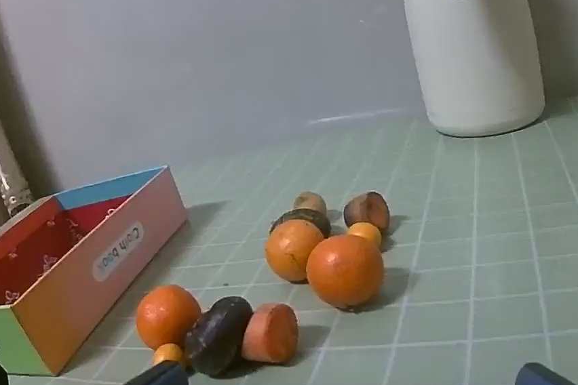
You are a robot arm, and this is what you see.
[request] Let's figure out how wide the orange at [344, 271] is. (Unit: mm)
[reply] 41 millimetres
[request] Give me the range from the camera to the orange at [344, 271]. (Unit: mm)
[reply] 264 millimetres
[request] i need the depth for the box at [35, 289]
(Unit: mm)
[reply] 280 millimetres
